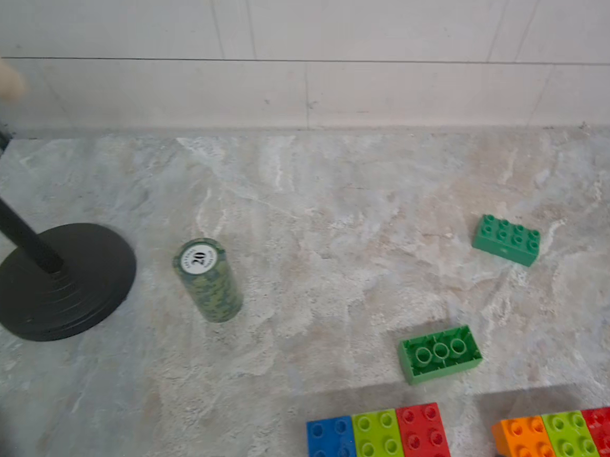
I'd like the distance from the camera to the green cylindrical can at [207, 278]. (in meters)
approximately 0.265 m
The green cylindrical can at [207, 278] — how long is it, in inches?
approximately 2.8 in
